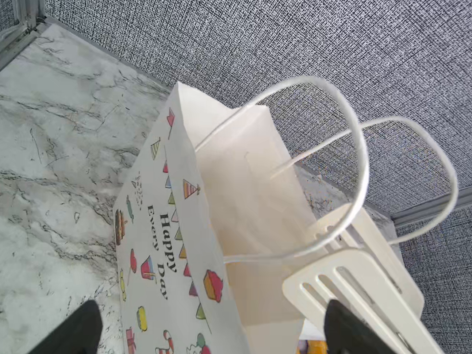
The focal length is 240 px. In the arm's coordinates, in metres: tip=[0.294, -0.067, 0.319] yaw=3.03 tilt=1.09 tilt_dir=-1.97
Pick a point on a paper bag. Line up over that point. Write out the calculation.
Paper bag: at (213, 326)
Going straight down, the gripper lands at: (96, 329)
Gap right in the image ≈ 0.038 m
Gap up in the image ≈ -0.002 m
Image right, in the arm's axes = (cos(yaw), sin(yaw)) = (cos(3.03), sin(3.03)) = (-0.994, 0.111)
Image up, in the arm's axes = (-sin(yaw), cos(yaw)) = (-0.111, -0.994)
Move = gap right × image right + gap up × image up = 0.038 × (-0.994, 0.111) + (-0.002) × (-0.111, -0.994) = (-0.038, 0.006) m
Goal = tip + move = (0.294, -0.067) + (-0.038, 0.006) = (0.256, -0.061) m
Distance to move = √((-0.038)² + 0.006²) = 0.038 m
Lined up to begin with (within 0.02 m)? 0.038 ≥ 0.02, so no
